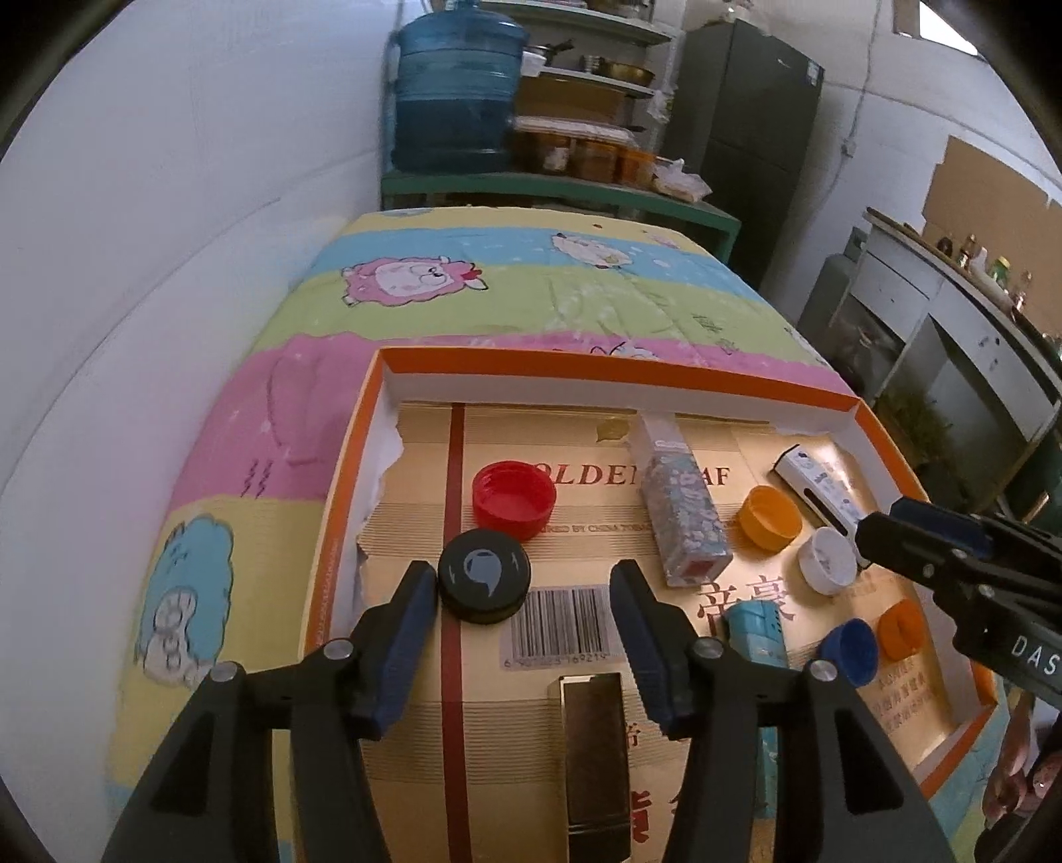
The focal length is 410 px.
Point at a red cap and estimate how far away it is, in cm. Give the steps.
Location: (515, 498)
Edges: (472, 484), (551, 512)
Span in pixels = sqrt((551 - 472)^2 + (512 - 484)^2) = 84 px
Physical span ≈ 3.1 cm
Depth = focal length * physical span / span in pixels = 410 * 3.1 / 84 = 15.1 cm
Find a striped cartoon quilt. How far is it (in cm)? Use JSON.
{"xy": [465, 279], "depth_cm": 30.0}
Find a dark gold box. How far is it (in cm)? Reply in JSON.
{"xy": [595, 751], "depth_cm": 8.7}
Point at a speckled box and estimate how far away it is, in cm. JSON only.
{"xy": [684, 512], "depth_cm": 13.8}
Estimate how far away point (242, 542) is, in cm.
13.2
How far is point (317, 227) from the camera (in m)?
0.339
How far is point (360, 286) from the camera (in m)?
0.283
